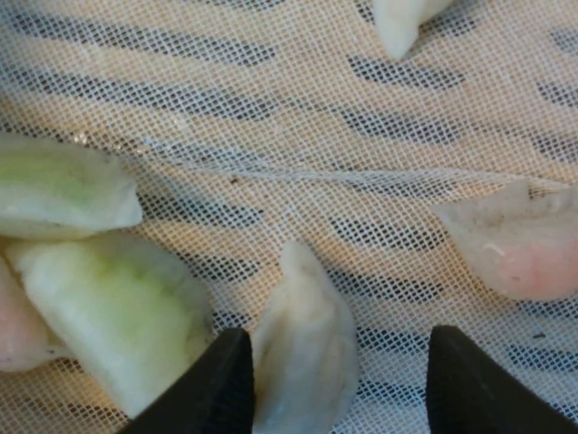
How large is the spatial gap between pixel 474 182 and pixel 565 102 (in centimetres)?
3.1

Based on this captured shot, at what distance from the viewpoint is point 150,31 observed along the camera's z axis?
0.136m

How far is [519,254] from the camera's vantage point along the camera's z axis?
0.396ft

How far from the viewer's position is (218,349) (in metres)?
0.104

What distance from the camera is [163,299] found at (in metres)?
0.121

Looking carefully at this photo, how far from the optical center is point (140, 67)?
13.5 centimetres

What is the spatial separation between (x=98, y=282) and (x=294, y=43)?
7.3cm

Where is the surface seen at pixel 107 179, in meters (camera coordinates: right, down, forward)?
(-0.041, -0.008, 0.126)

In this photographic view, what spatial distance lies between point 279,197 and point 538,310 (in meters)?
0.074

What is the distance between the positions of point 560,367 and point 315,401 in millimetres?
67

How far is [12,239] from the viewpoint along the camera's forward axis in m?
0.125

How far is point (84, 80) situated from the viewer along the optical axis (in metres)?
0.135

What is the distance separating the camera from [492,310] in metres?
0.138

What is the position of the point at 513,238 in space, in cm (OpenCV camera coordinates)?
(5.1, 0.5, 12.3)

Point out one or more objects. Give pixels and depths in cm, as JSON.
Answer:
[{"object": "cream dumpling", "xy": [306, 343], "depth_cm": 12.1}]

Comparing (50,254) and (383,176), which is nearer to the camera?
(50,254)
